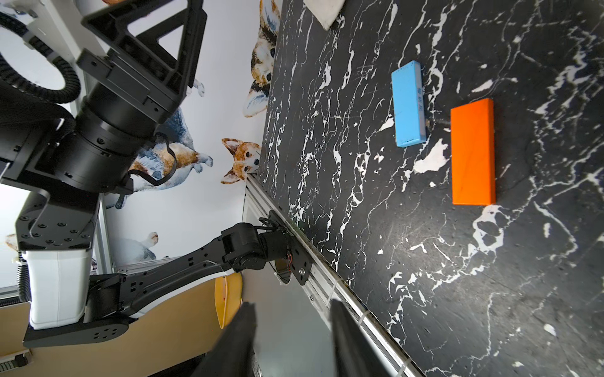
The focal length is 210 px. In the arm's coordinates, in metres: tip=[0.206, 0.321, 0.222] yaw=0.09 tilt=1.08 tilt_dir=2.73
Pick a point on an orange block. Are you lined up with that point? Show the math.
Orange block: at (472, 132)
Spot straight below the gripper: (480, 246)
Offset right in the image ≈ -0.002 m
Offset up in the image ≈ 0.100 m
Image right, in the arm's axes = (cos(yaw), sin(yaw)) = (cos(0.09), sin(0.09)) = (0.996, 0.090)
Image up, in the arm's axes = (-sin(yaw), cos(yaw)) = (-0.090, 0.996)
Move = offset right × image right + offset up × image up = -0.002 × (0.996, 0.090) + 0.100 × (-0.090, 0.996) = (-0.011, 0.099) m
Goal = tip + move = (0.206, 0.321) + (-0.011, 0.099) = (0.195, 0.420) m
Distance to move = √((-0.011)² + 0.099²) = 0.100 m
Lined up (within 0.02 m)? 0.100 ≥ 0.02, so no
